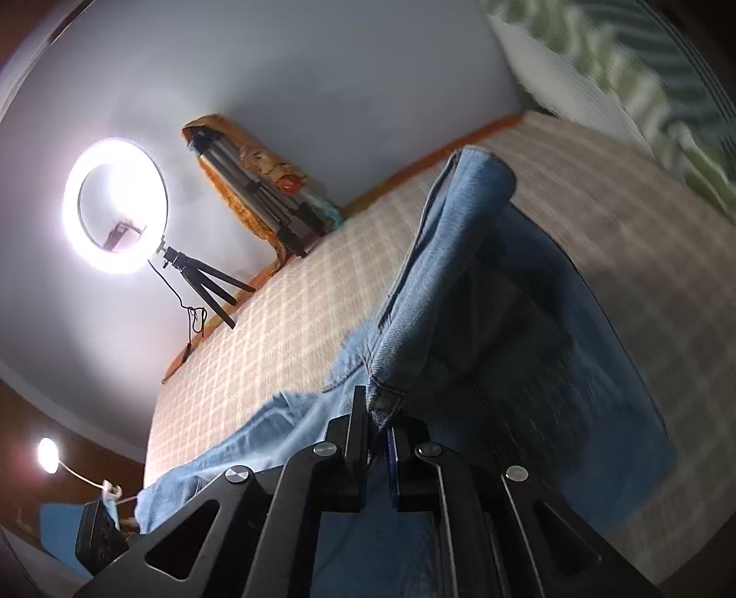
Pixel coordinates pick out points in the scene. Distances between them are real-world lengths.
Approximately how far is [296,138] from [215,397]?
454 mm

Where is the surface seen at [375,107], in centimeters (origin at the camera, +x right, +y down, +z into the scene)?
(0.9, -36.1, 38.8)

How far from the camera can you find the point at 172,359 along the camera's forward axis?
709 mm

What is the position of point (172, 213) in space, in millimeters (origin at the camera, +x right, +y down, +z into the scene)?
(-392, -208, 433)

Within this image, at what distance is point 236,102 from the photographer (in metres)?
0.325

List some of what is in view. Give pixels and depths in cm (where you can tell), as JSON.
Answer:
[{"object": "small tripod", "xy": [207, 285], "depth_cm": 49.5}, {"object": "ring light", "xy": [117, 207]}]

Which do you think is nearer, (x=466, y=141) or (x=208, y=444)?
(x=208, y=444)

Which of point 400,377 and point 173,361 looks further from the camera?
point 173,361

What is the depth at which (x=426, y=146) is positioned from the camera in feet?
1.491

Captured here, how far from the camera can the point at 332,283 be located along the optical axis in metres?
0.357

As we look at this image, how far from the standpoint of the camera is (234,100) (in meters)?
0.321

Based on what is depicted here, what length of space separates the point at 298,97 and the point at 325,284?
0.325 meters

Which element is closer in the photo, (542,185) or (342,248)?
(542,185)

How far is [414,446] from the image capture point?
8.2 centimetres

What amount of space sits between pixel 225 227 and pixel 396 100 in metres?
0.401

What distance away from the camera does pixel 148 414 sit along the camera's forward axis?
90.2 cm

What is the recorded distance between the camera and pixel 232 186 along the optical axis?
376 millimetres

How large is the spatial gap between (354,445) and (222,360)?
0.438 meters
